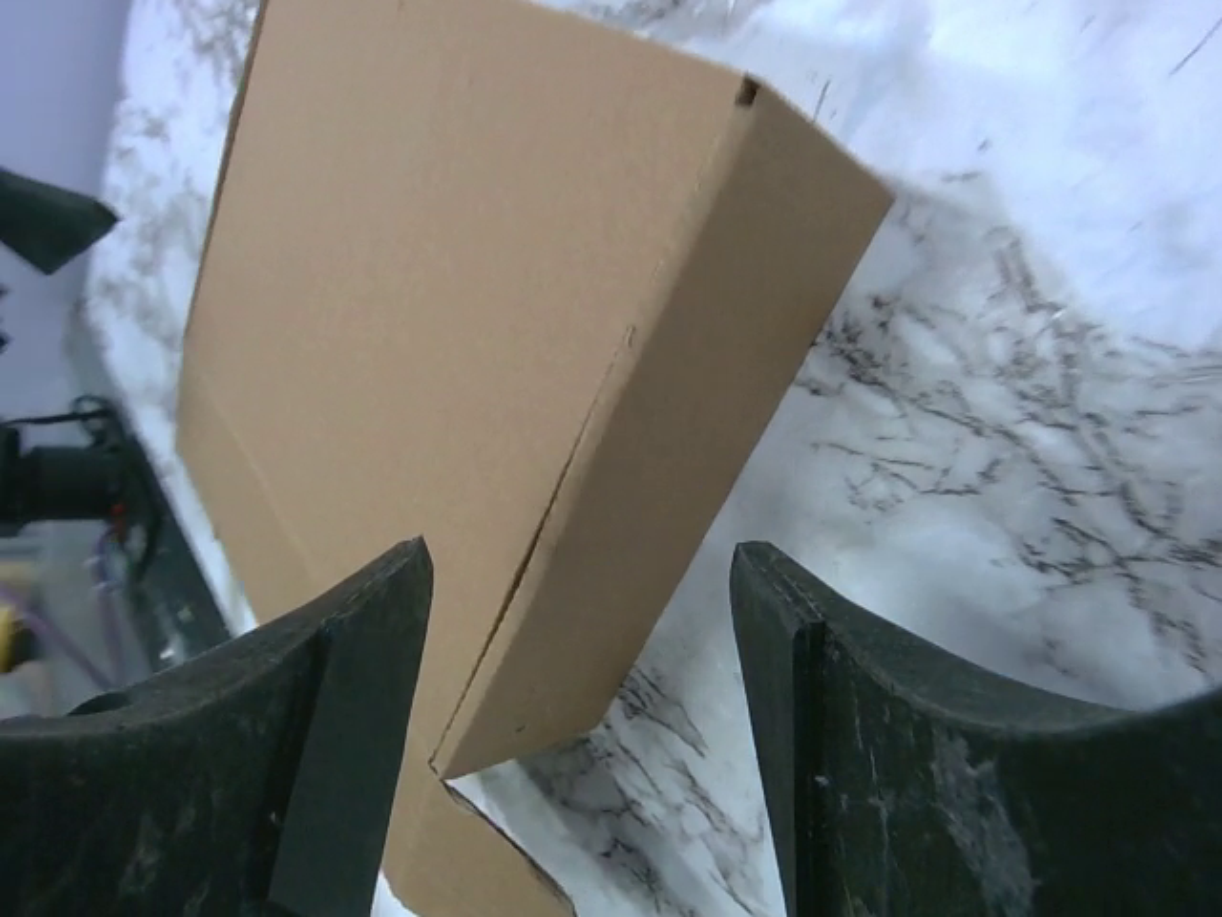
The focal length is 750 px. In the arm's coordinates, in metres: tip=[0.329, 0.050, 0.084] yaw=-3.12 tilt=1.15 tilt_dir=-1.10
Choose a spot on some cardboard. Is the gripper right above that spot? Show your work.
Cardboard: at (531, 256)
Spot straight below the gripper: (772, 545)
Error right in the picture ≈ -0.024 m
Error up in the picture ≈ 0.070 m
Picture right, in the arm's axes = (cos(yaw), sin(yaw)) = (cos(-3.12), sin(-3.12)) = (-1.000, -0.022)
Picture up, in the arm's axes = (-sin(yaw), cos(yaw)) = (0.022, -1.000)
Move = error right × picture right + error up × picture up = -0.024 × (-1.000, -0.022) + 0.070 × (0.022, -1.000) = (0.026, -0.069) m
New position = tip + move = (0.329, 0.050) + (0.026, -0.069) = (0.355, -0.019) m
Distance to move = √(0.026² + (-0.069)²) = 0.074 m
Lined up (within 0.02 m)? 0.074 ≥ 0.02, so no
